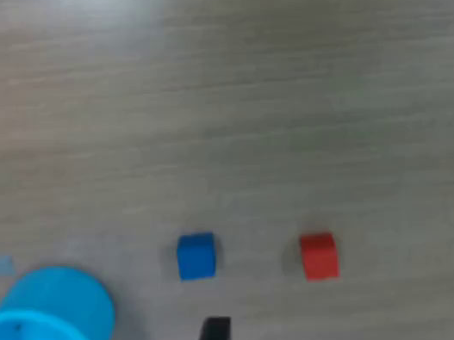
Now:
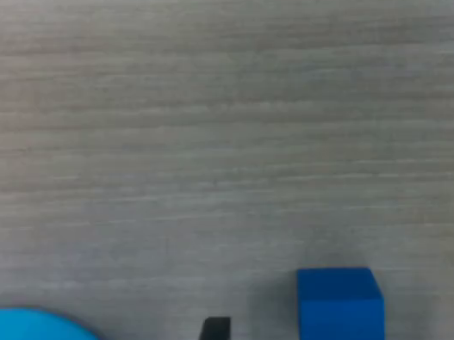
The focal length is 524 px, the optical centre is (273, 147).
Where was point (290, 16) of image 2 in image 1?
[162, 129]
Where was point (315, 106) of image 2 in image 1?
[178, 165]
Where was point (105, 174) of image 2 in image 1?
[88, 202]
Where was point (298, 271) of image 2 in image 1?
[180, 235]
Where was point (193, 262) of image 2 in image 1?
[132, 236]
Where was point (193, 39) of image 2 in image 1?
[121, 142]
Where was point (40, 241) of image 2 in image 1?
[61, 234]
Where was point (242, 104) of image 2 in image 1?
[146, 167]
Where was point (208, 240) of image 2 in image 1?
[138, 226]
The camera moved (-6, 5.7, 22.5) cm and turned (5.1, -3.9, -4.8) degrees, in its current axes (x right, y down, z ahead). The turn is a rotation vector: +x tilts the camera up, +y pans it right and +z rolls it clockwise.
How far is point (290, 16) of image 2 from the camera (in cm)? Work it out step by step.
Same point in image 1: (162, 129)
Lens distortion: small
Without the rotation = (162, 129) rotated by (-5.1, 3.9, 4.8) degrees = (199, 168)
Parallax in y = 168 - 16 = 152 px
Pixels from centre = 168 - 147 = 21 px
Depth = (focal length * move down - pixels from centre * move ahead) / parallax = (524 * 5.7 - 21 * 22.5) / 152 = (2986.8 - 472.5) / 152 = 2514.3 / 152 = 16.5 cm
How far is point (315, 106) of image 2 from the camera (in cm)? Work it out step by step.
Same point in image 1: (178, 165)
Lens distortion: small
Without the rotation = (178, 165) rotated by (-5.1, 3.9, 4.8) degrees = (211, 205)
Parallax in x = 211 - 315 = -104 px
Pixels from centre = 211 - 273 = -62 px
Depth = (focal length * move right - pixels from centre * move ahead) / parallax = (524 * (-6) - (-62) * 22.5) / (-104) = (-3144 - (-1395)) / (-104) = -1749 / (-104) = 16.8 cm
